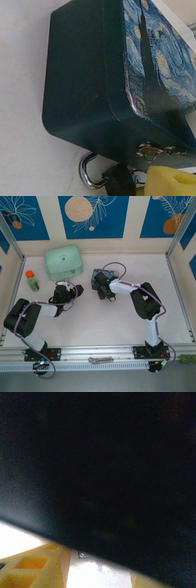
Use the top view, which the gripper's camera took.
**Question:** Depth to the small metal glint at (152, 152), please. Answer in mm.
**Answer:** about 236 millimetres

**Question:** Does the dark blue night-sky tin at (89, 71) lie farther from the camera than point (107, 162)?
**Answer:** no

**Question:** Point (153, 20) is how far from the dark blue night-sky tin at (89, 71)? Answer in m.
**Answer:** about 0.088 metres

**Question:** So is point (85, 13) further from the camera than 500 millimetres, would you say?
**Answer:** no

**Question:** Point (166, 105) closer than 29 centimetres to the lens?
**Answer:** yes

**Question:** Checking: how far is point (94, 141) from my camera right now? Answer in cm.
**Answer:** about 22.3 centimetres

